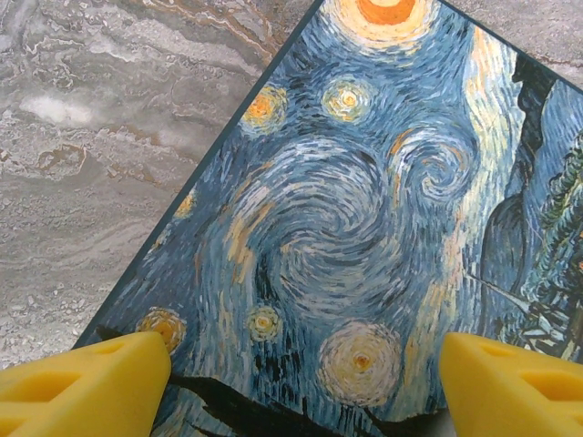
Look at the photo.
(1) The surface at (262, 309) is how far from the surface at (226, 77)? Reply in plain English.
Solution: 0.133 m or so.
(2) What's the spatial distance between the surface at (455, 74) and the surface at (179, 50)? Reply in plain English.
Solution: That's roughly 0.138 m.
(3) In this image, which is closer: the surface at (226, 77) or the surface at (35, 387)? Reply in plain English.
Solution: The surface at (35, 387) is the nearer one.
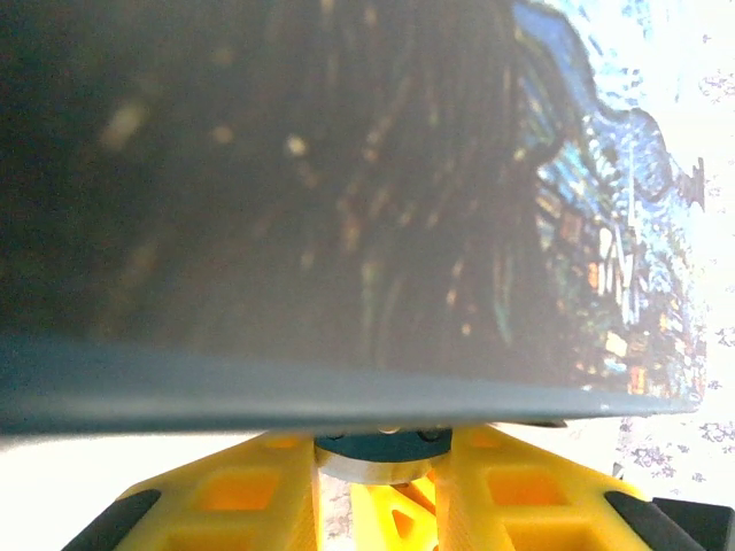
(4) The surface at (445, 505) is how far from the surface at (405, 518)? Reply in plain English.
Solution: 0.038 m or so.
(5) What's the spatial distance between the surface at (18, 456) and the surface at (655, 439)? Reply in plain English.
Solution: That's roughly 0.663 m.
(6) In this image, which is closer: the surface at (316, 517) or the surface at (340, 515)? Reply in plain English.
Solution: The surface at (316, 517) is the nearer one.
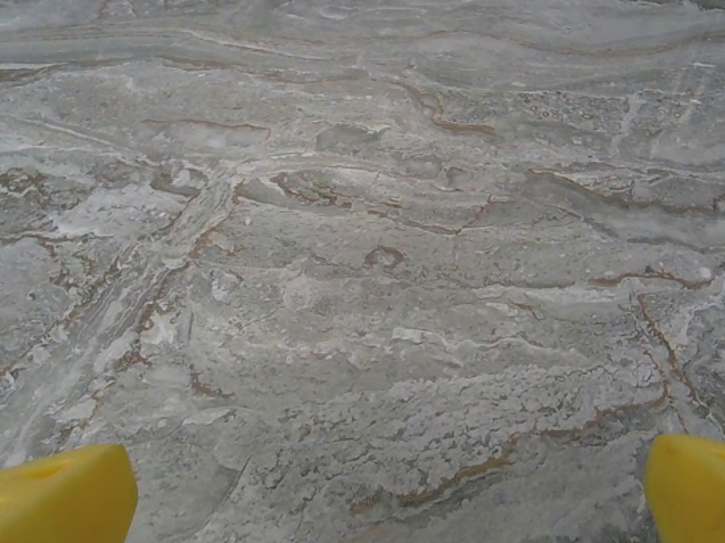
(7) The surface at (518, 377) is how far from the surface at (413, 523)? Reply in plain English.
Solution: 0.058 m or so.
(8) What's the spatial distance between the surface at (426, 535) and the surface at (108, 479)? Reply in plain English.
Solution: That's roughly 0.091 m.
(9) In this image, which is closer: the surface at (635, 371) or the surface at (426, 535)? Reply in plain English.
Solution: The surface at (426, 535) is the nearer one.
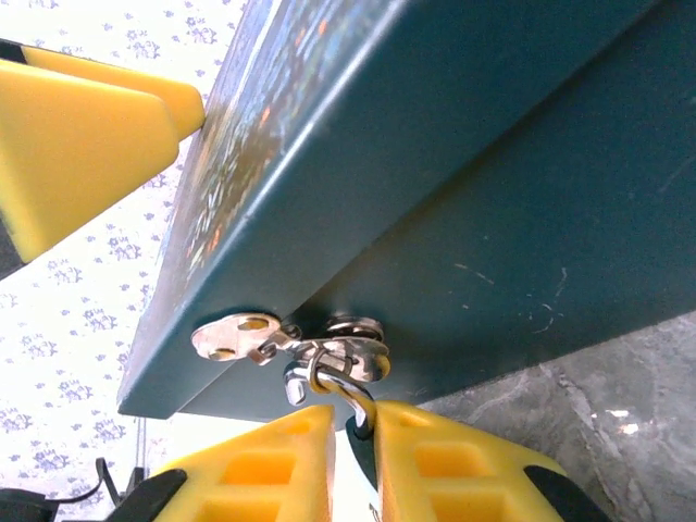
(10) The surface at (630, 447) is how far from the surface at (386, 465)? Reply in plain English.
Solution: 0.044 m or so.
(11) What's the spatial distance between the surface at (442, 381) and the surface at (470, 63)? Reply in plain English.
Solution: That's roughly 0.084 m.
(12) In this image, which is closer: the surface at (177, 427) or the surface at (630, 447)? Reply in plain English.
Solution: The surface at (630, 447) is the nearer one.
